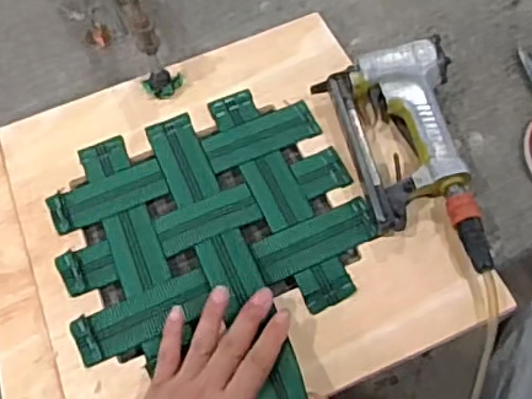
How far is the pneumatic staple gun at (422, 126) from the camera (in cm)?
67.9
